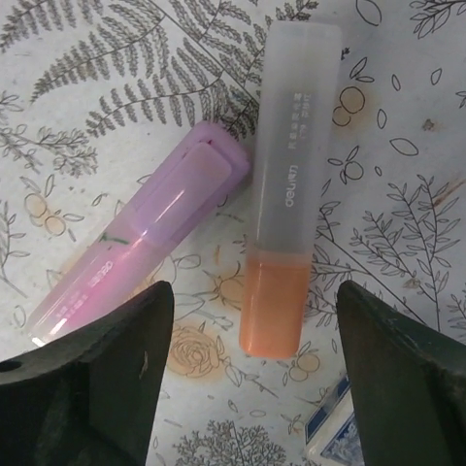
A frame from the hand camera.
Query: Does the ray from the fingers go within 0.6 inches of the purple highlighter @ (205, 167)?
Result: no
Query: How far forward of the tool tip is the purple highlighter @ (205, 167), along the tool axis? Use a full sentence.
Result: The approach depth from the fingertips to the purple highlighter @ (205, 167) is about 2.2 centimetres.
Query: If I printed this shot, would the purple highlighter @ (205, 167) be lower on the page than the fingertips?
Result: No.
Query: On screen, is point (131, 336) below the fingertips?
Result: Yes.
